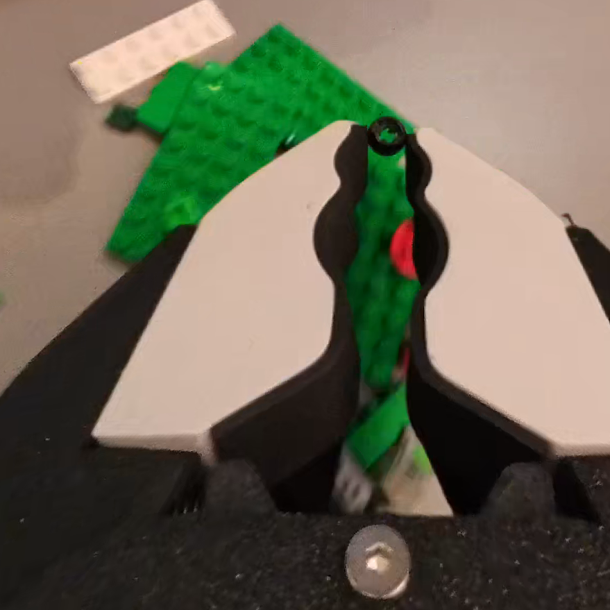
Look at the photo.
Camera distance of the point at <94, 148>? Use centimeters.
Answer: 18
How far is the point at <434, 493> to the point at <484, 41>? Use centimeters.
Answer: 16
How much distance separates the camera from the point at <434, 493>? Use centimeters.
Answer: 18
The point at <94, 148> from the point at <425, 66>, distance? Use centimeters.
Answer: 12
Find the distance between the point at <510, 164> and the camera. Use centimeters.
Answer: 19
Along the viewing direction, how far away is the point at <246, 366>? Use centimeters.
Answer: 8
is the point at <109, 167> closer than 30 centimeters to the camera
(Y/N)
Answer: Y.
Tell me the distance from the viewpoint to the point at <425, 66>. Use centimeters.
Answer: 19
